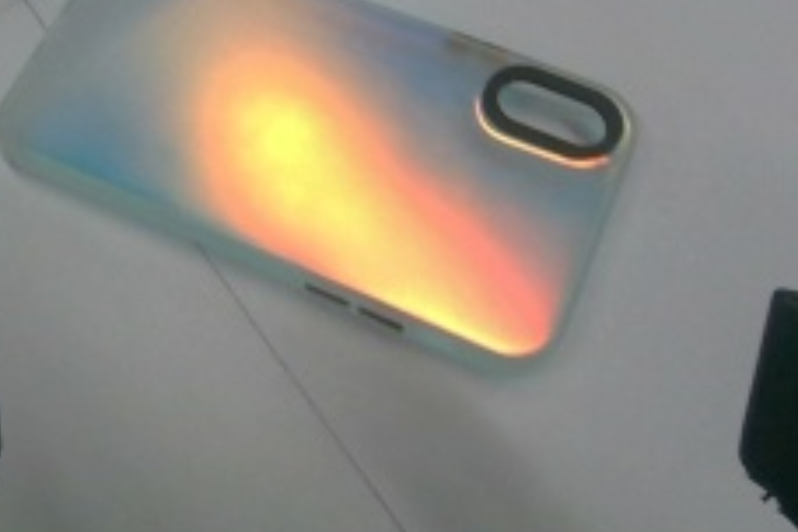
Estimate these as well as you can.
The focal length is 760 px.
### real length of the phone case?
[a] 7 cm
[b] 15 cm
b

